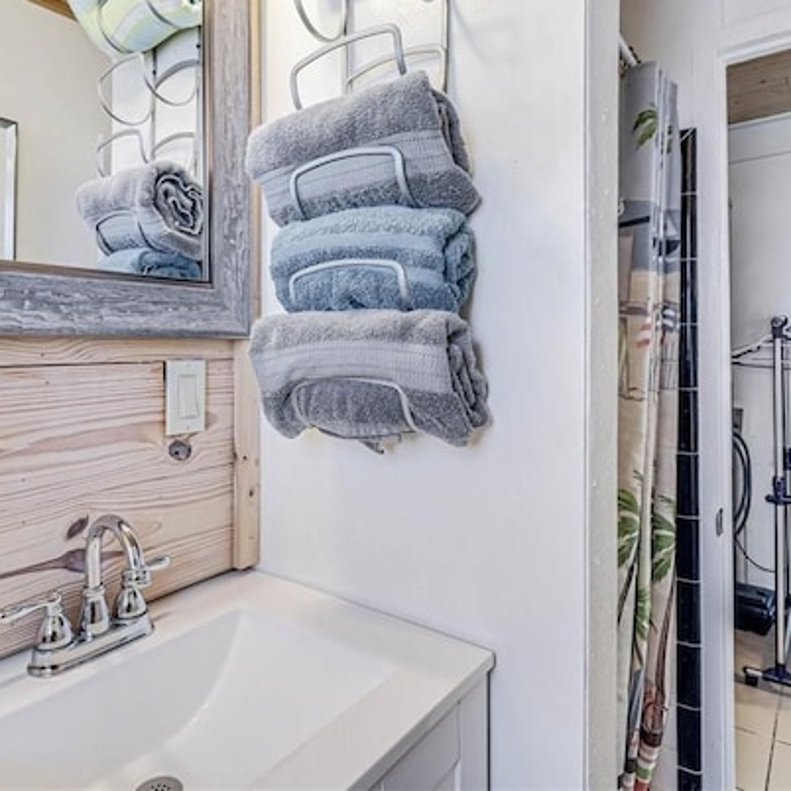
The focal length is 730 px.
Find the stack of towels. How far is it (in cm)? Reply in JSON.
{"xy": [368, 266], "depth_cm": 95.2}
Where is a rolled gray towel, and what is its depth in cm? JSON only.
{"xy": [368, 374], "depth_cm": 94.0}
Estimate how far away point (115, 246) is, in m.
1.077
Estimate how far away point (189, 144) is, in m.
1.185
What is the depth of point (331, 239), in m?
0.985
